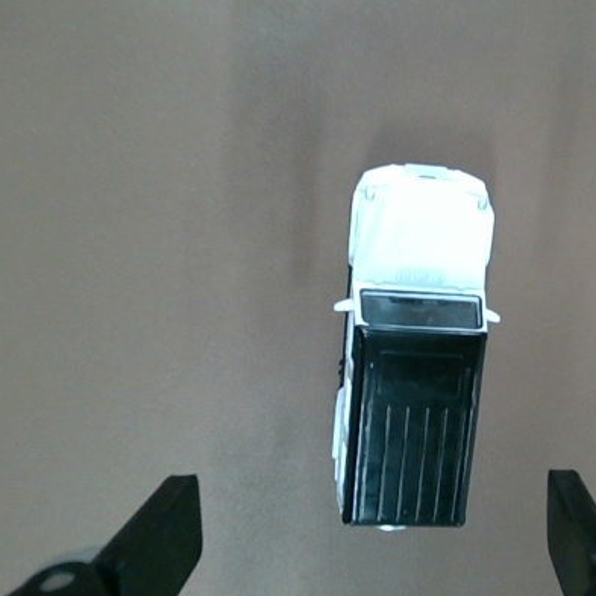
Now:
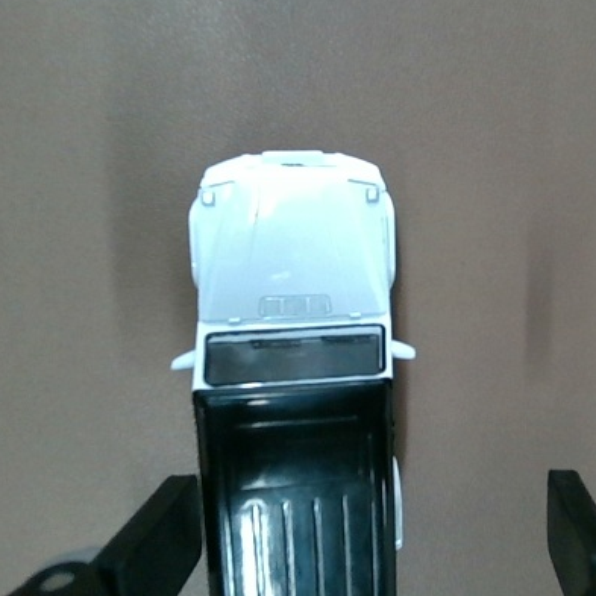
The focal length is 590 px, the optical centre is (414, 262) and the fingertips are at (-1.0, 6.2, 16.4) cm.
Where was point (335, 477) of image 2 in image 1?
[441, 394]
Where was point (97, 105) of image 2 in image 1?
[288, 111]
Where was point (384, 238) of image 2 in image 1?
[486, 236]
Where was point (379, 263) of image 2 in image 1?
[481, 253]
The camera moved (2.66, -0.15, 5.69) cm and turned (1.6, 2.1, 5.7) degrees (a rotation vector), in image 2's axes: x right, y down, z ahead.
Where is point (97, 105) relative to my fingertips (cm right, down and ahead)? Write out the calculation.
In image 1: (288, 111)
Lens distortion: small
Without the rotation = (288, 111) rotated by (-1.6, -2.1, -5.7) degrees = (252, 141)
Parallax in x = 252 − 97 = 155 px
Pixels from centre = 252 − 414 = -162 px
Depth = (focal length × move right − pixels from centre × move ahead) / parallax = (590 × 2.66 − (-162) × 5.69) / 155 = (1569.4 − (-921.78)) / 155 = 2491.18 / 155 = 16.1 cm
Right of the camera = (x − centre x) × depth / focal length = (97 − 414) × 16.1 / 590 = -8.7 cm
Down from the camera = (y − centre y) × depth / focal length = (105 − 262) × 16.1 / 590 = -4.3 cm
From the fingertips = (right, down, depth) − fingertips = (-8.7, -4.3, 16.1) − (-1.0, 6.2, 16.4) = (-7.7, -10.5, -0.3) cm
Is that point where the fingertips would close? no
